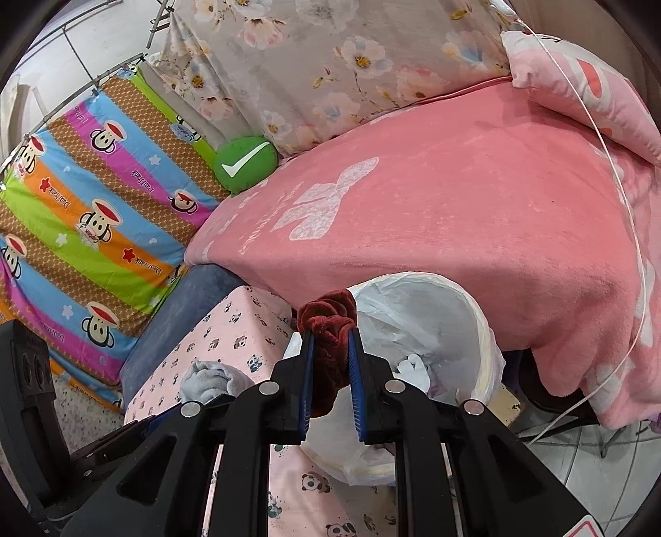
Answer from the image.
Could you estimate how far point (159, 333) is from the camera? No need to be exact.

32 inches

depth of point (262, 364)
No need to be exact.

15 inches

Assess if point (260, 171) is at a larger distance from the camera than point (269, 95).

Yes

